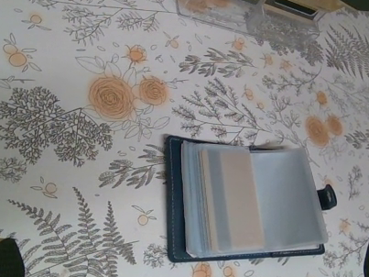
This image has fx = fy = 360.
With respect to the gripper, is the tan credit card at pixel (235, 194) located on the left or on the right? Answer in a sentence.
The answer is right.

Along the gripper's pointing direction, would the tan credit card at pixel (235, 194) lie beyond a 10 cm advance? True or false?
true

